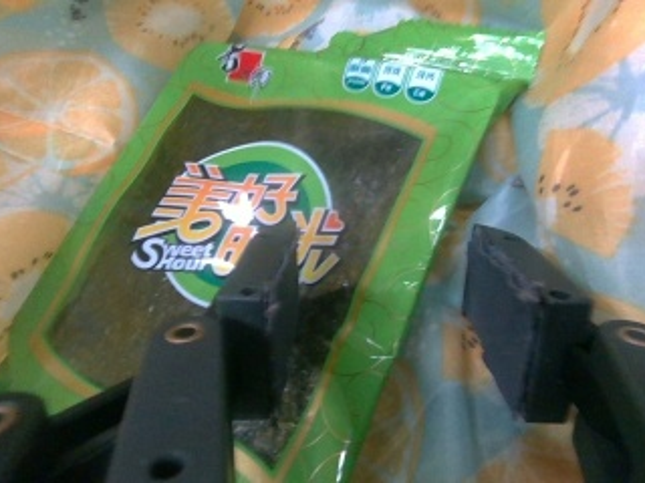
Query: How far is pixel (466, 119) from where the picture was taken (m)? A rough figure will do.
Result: Around 0.12m.
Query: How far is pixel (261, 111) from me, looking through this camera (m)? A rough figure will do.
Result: Around 0.13m.
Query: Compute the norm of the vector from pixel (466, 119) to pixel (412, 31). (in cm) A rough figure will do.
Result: Around 4cm.
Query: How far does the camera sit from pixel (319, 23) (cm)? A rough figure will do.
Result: Around 16cm.
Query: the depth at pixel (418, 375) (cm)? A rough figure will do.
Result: Around 11cm.
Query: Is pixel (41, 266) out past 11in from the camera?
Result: No.
